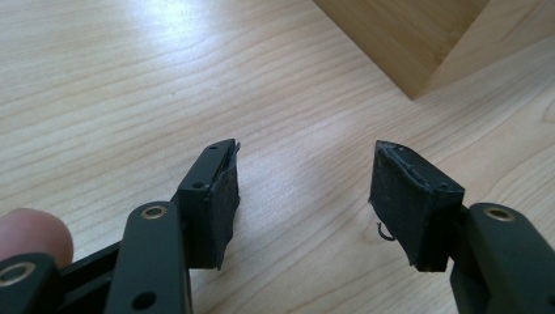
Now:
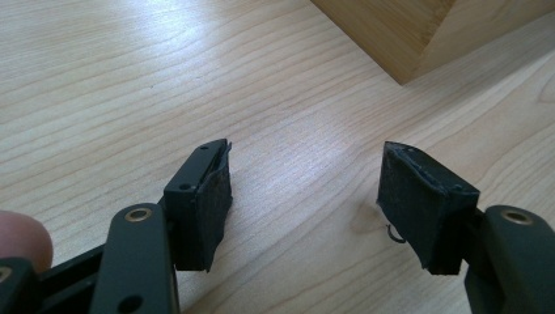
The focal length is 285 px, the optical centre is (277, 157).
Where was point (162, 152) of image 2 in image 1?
[184, 158]
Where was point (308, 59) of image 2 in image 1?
[323, 72]
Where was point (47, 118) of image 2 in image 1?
[73, 121]
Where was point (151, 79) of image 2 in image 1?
[172, 85]
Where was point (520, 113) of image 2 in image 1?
[525, 131]
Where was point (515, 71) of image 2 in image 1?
[520, 90]
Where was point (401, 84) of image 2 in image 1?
[412, 99]
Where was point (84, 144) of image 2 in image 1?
[109, 147]
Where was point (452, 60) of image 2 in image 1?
[461, 78]
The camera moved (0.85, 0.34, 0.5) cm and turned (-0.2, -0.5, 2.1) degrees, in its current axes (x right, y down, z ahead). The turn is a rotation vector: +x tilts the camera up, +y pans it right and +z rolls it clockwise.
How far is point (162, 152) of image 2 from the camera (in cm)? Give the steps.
Match in image 1: (184, 158)
Lens distortion: small
With the camera's turn undone = (184, 158) rotated by (0.2, 0.5, -2.1) degrees = (187, 160)
Parallax in x = 187 - 162 = 25 px
Pixels from centre = 187 - 277 = -90 px
Depth = (focal length * move right - pixels from centre * move ahead) / parallax = (285 * 0.85 - (-90) * 0.5) / 25 = (242.25 - (-45)) / 25 = 287.25 / 25 = 11.5 cm
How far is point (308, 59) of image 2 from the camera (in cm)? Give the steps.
Match in image 1: (323, 72)
Lens distortion: small
With the camera's turn undone = (323, 72) rotated by (0.2, 0.5, -2.1) degrees = (322, 69)
Parallax in x = 322 - 308 = 14 px
Pixels from centre = 322 - 277 = 45 px
Depth = (focal length * move right - pixels from centre * move ahead) / parallax = (285 * 0.85 - 45 * 0.5) / 14 = (242.25 - 22.5) / 14 = 219.75 / 14 = 15.7 cm
